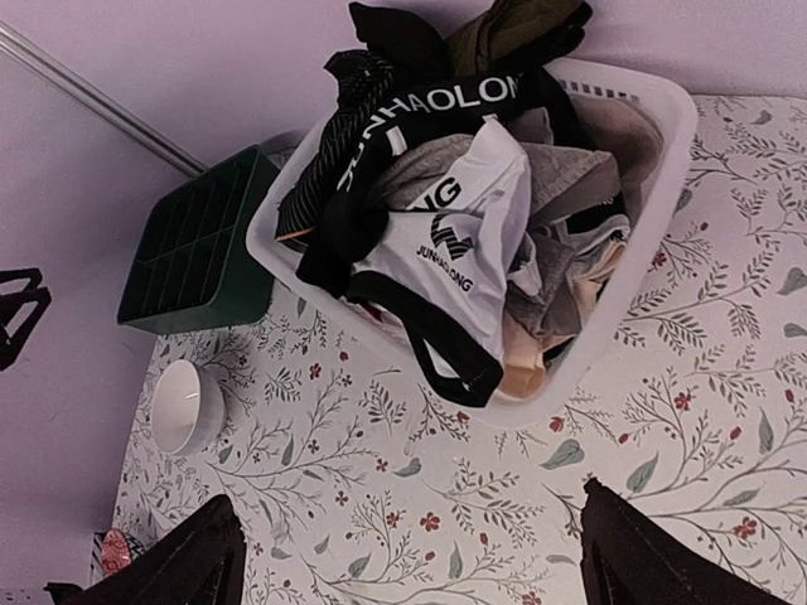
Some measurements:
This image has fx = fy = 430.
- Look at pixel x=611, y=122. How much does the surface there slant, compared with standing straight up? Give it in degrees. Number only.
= 46
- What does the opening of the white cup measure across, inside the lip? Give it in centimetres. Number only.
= 11.2
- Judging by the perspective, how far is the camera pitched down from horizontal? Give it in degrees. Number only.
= 52
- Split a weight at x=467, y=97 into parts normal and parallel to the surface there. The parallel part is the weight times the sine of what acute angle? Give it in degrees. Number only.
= 51
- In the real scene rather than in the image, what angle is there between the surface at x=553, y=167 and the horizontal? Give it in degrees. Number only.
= 31
